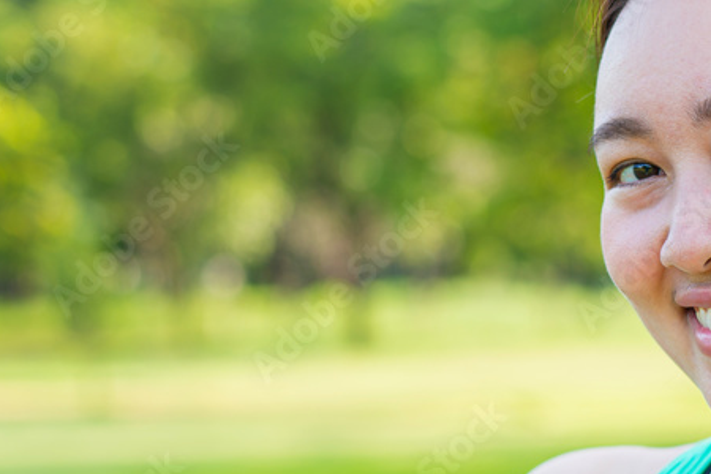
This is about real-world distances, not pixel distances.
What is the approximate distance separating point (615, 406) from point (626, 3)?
16734 mm

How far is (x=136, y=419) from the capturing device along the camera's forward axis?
18.3 m

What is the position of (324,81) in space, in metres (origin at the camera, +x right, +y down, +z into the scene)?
(-0.73, -3.84, 30.49)

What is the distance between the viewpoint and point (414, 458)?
1384 centimetres

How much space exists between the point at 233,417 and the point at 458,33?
11.9 m

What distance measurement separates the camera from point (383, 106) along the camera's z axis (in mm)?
30820

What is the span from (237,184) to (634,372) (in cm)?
1483

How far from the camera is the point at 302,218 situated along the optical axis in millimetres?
41294

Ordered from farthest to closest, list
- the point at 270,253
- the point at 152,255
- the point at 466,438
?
the point at 270,253
the point at 152,255
the point at 466,438

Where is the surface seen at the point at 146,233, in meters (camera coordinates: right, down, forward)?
(-5.85, -0.09, 35.13)

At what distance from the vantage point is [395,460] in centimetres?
1374

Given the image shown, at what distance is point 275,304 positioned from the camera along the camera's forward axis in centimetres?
4441

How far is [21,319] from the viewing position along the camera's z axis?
36.5 m

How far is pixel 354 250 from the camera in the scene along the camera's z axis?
33788 mm

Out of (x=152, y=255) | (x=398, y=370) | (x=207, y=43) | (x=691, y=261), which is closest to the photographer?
(x=691, y=261)

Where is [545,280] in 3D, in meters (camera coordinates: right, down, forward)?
(7.43, 1.69, 46.90)

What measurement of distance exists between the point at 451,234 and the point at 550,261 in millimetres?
3671

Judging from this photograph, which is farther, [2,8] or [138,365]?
[2,8]

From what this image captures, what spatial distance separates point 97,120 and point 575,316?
1825 centimetres

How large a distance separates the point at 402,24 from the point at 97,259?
961 cm

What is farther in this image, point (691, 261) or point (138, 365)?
point (138, 365)

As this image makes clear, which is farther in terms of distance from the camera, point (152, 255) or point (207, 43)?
point (152, 255)

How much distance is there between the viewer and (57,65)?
105 ft
